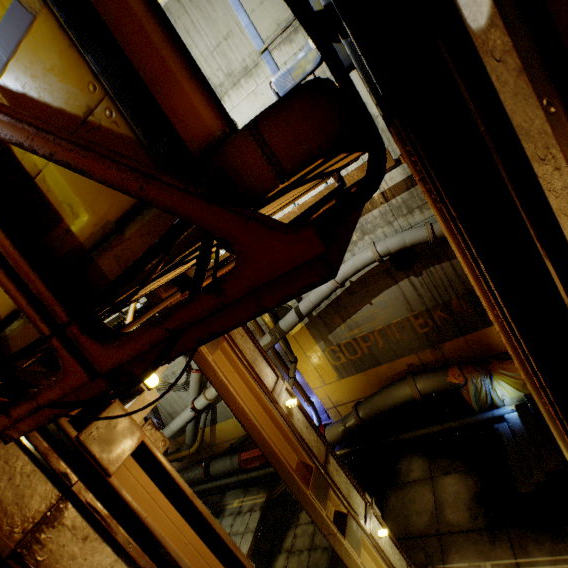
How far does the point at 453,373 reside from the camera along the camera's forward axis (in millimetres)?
9871

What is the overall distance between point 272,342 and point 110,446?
27.5ft

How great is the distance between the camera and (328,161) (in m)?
1.48

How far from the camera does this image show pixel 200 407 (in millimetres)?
13539

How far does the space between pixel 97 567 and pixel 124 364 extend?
2.25 meters

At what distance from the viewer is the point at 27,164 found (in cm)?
137

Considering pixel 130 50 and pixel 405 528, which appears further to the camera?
pixel 405 528

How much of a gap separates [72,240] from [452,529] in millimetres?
10087

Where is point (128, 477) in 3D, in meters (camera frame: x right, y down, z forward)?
(-1.46, 1.82, 3.14)

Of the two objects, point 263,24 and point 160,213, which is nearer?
point 160,213

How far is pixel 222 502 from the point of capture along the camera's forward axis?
13.6 metres

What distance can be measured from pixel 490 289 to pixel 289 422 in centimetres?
424

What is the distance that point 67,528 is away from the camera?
8.41ft

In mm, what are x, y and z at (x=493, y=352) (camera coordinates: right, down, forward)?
(6838, 2222, 10328)

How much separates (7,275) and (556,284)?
2210mm

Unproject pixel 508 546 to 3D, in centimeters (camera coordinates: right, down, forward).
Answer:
(479, 558, 689)

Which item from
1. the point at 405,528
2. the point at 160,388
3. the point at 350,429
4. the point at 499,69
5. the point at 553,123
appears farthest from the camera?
the point at 160,388

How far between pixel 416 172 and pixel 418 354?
31.7ft

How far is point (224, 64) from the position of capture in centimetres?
938

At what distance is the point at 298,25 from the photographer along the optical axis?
8.45 meters

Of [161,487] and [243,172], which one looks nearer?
[243,172]

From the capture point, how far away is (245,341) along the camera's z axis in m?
5.29

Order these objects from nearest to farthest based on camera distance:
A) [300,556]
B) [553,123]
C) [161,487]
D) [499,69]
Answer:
[553,123] < [499,69] < [161,487] < [300,556]
